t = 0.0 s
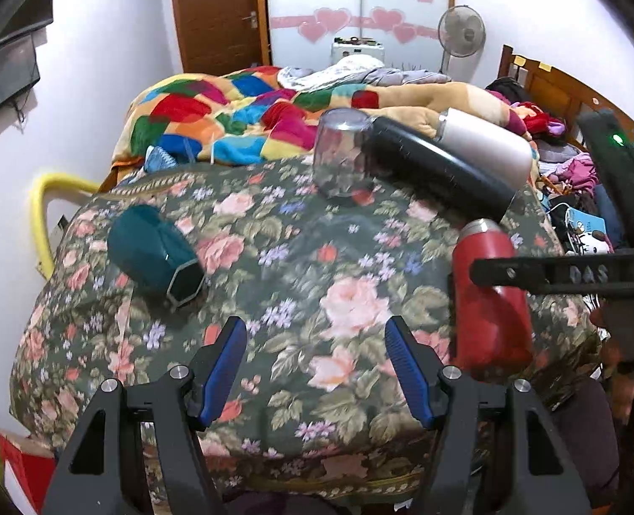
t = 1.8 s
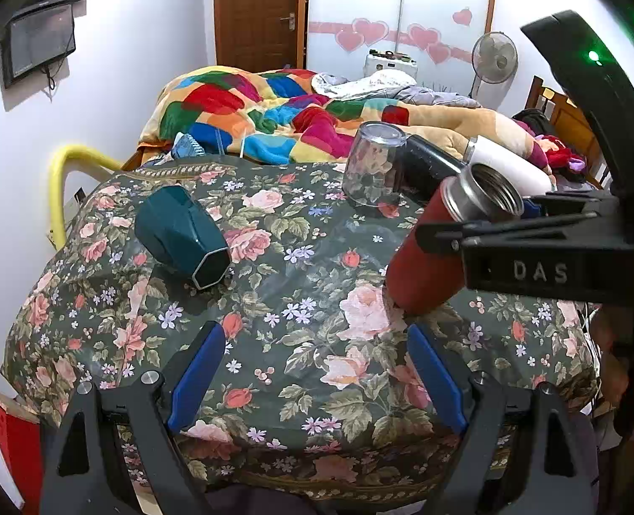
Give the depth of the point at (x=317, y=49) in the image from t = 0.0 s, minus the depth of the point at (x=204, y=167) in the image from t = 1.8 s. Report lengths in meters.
1.069 m
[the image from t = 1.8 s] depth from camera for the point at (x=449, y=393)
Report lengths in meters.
Roughly 0.071 m
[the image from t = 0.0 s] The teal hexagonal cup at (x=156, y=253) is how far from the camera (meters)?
Roughly 0.178 m
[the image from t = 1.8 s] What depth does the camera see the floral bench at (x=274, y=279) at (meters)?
Roughly 0.236 m
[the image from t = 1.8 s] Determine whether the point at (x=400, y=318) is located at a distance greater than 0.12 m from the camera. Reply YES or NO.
YES
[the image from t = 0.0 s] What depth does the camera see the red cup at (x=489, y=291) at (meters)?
Roughly 0.150 m
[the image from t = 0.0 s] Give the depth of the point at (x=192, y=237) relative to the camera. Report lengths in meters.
Roughly 0.264 m
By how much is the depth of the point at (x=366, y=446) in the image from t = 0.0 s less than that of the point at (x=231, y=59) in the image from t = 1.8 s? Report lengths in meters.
1.878 m
